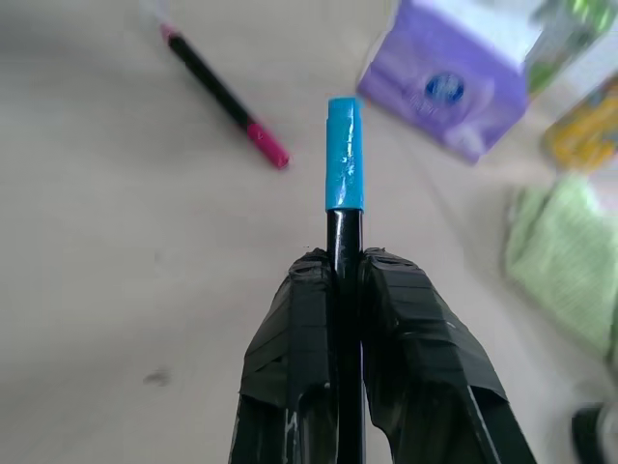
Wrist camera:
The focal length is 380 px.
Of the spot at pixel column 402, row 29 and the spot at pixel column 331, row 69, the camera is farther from the spot at pixel column 331, row 69.
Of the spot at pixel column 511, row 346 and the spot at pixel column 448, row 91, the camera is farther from the spot at pixel column 448, row 91.
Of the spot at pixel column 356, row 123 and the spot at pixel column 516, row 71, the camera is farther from the spot at pixel column 516, row 71.
